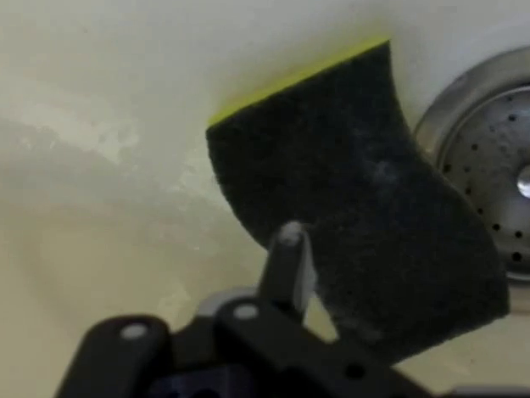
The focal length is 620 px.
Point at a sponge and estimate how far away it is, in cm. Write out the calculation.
Pixel: (320, 164)
Endpoints: (287, 82), (427, 347)
Span in pixels = √((427 - 287)² + (347 - 82)²) = 300 px
Real span ≈ 11.2 cm
Depth = focal length · real span / span in pixels = 620 · 11.2 / 300 = 23.1 cm
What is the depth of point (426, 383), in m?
0.272
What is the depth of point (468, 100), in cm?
24.0
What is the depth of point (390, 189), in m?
0.219
